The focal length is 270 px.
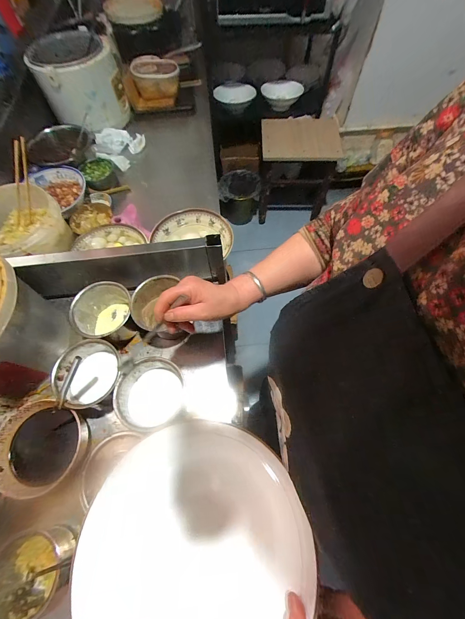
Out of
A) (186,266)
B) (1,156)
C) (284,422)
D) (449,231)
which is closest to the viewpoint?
(449,231)

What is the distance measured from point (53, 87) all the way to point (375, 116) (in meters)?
1.47

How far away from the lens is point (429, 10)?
1.06 m

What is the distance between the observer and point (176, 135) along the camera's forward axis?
4.264 feet

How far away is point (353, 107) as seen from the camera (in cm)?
138.3

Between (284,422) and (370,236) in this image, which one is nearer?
(370,236)

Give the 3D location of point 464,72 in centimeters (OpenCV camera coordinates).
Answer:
(107.3, -109.8, 124.1)

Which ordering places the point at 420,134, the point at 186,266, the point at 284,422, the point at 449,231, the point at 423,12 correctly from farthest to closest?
the point at 423,12 → the point at 186,266 → the point at 284,422 → the point at 420,134 → the point at 449,231

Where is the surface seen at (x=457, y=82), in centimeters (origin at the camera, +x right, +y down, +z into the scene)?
(107.3, -108.6, 128.4)

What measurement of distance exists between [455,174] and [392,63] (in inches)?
63.23

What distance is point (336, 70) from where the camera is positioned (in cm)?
127.5

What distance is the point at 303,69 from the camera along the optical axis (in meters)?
1.35

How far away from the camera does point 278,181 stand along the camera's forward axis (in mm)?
1504

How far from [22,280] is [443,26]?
1790mm

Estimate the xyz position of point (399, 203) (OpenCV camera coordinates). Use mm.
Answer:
(123, -78, 197)

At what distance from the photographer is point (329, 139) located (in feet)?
4.69

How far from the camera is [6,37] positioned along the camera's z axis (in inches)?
34.07

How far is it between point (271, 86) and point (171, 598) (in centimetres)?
191.4

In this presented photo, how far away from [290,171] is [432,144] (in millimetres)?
1425

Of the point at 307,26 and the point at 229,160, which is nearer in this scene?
the point at 307,26

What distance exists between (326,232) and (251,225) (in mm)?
1415

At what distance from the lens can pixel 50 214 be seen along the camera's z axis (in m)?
0.63

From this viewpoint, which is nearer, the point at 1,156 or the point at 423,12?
the point at 1,156
